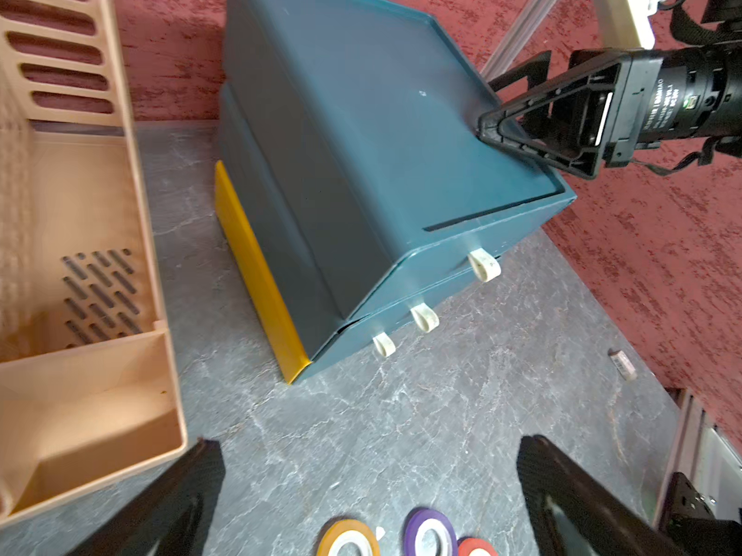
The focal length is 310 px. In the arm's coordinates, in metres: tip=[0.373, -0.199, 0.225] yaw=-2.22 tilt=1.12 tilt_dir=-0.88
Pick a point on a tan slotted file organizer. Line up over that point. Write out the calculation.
Tan slotted file organizer: pixel (57, 412)
Where the gripper would land: (258, 485)
Error right in the image ~ -0.145 m
Error up in the image ~ 0.038 m
Image right, in the arm's axes = (cos(yaw), sin(yaw)) = (cos(-2.22), sin(-2.22)) = (-0.605, -0.797)
Image up, in the arm's axes = (-sin(yaw), cos(yaw)) = (0.797, -0.605)
Move = error right * image right + error up * image up = -0.145 * (-0.605, -0.797) + 0.038 * (0.797, -0.605) = (0.118, 0.093) m
Target = tip + move = (0.373, -0.199) + (0.118, 0.093) = (0.491, -0.106) m
Length of the move = sqrt(0.118**2 + 0.093**2) = 0.150 m
Lined up before the move (within 0.02 m)? 0.150 >= 0.02, so no
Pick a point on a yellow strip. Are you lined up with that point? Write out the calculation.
Yellow strip: pixel (268, 300)
Where the gripper would land: (258, 485)
Error right in the image ~ -0.025 m (as if seen from straight overhead; perspective puts the point's pixel right of the landing spot)
Error up in the image ~ 0.128 m
Image right, in the arm's axes = (cos(yaw), sin(yaw)) = (cos(-2.22), sin(-2.22)) = (-0.605, -0.797)
Image up, in the arm's axes = (-sin(yaw), cos(yaw)) = (0.797, -0.605)
Move = error right * image right + error up * image up = -0.025 * (-0.605, -0.797) + 0.128 * (0.797, -0.605) = (0.117, -0.058) m
Target = tip + move = (0.373, -0.199) + (0.117, -0.058) = (0.490, -0.257) m
Length of the move = sqrt(0.117**2 + (-0.058)**2) = 0.131 m
Lined up (within 0.02 m)? 0.131 >= 0.02, so no
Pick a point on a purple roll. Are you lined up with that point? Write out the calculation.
Purple roll: pixel (425, 520)
Where the gripper would land: (258, 485)
Error right in the image ~ 0.156 m
Error up in the image ~ -0.024 m
Image right, in the arm's axes = (cos(yaw), sin(yaw)) = (cos(-2.22), sin(-2.22)) = (-0.605, -0.797)
Image up, in the arm's axes = (-sin(yaw), cos(yaw)) = (0.797, -0.605)
Move = error right * image right + error up * image up = 0.156 * (-0.605, -0.797) + (-0.024) * (0.797, -0.605) = (-0.114, -0.110) m
Target = tip + move = (0.373, -0.199) + (-0.114, -0.110) = (0.259, -0.309) m
Length of the move = sqrt((-0.114)**2 + (-0.110)**2) = 0.158 m
Lined up (within 0.02 m)? 0.158 >= 0.02, so no
